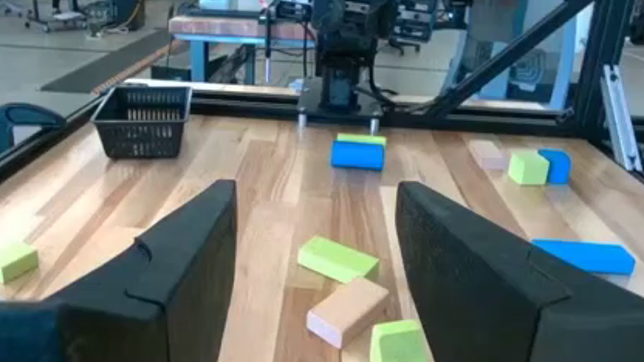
<question>Could you work out how far sideways the hand must move to line up with the green block at pixel (x=333, y=260)? Round it. Spell it out.</question>
<answer>Right by three centimetres</answer>
<question>remaining TCP advance to the green block at pixel (x=333, y=260)? Round it. Spell it out.</question>
<answer>Twenty-five centimetres</answer>
<question>From the gripper's perspective, how far above or below its aim is the green block at pixel (x=333, y=260)? Round it. Spell it out.</question>
<answer>Down by twenty centimetres</answer>
